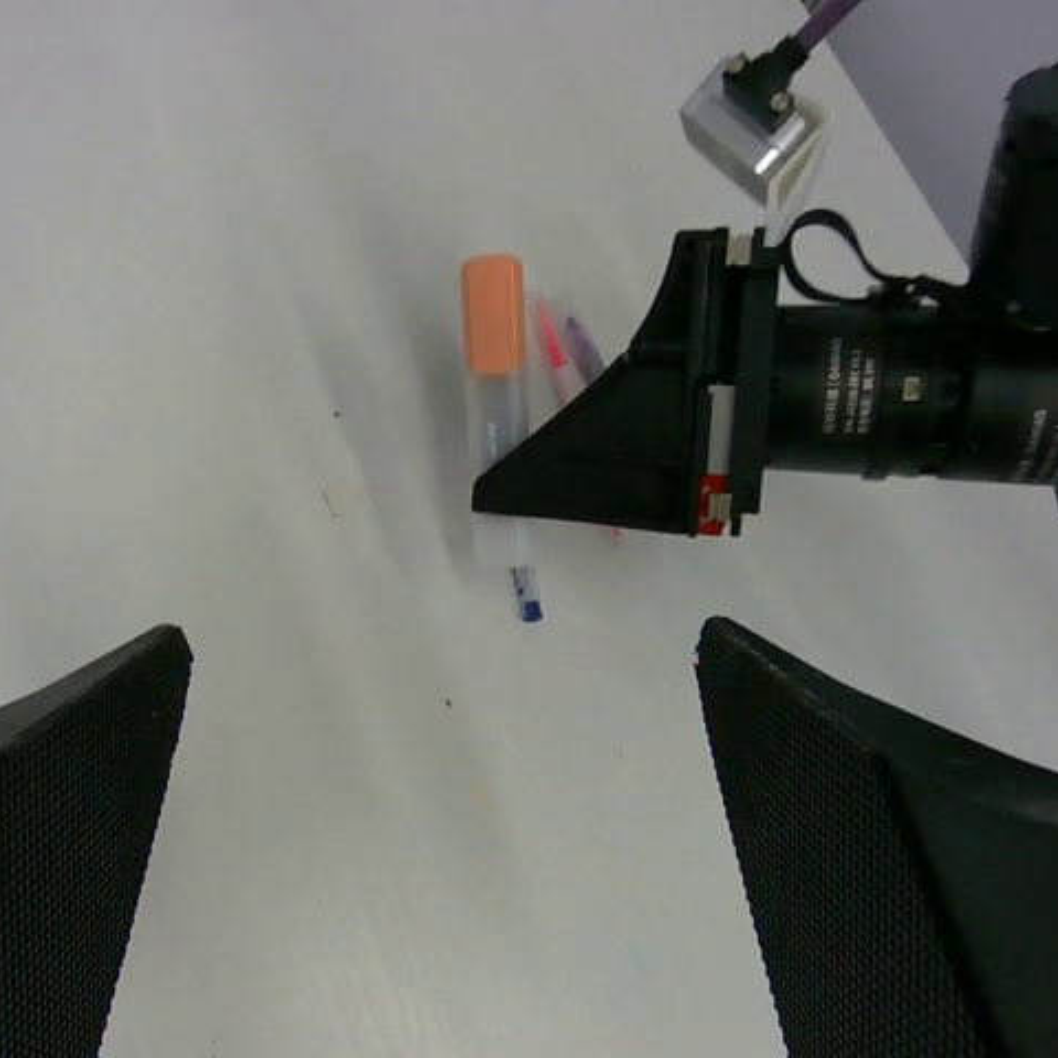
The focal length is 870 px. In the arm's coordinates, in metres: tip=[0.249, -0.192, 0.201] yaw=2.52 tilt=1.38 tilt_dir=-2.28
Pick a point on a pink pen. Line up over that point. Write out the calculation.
Pink pen: at (556, 342)
Where the gripper would land: (235, 819)
Error right in the picture ~ 0.141 m
Error up in the picture ~ 0.253 m
Picture right, in the arm's axes = (cos(yaw), sin(yaw)) = (cos(2.52), sin(2.52)) = (-0.813, 0.582)
Picture up, in the arm's axes = (-sin(yaw), cos(yaw)) = (-0.582, -0.813)
Move = error right * picture right + error up * picture up = 0.141 * (-0.813, 0.582) + 0.253 * (-0.582, -0.813) = (-0.262, -0.124) m
Target = tip + move = (0.249, -0.192) + (-0.262, -0.124) = (-0.013, -0.316) m
Distance to move = sqrt((-0.262)**2 + (-0.124)**2) = 0.290 m
Already lined up (within 0.02 m)? 0.290 >= 0.02, so no
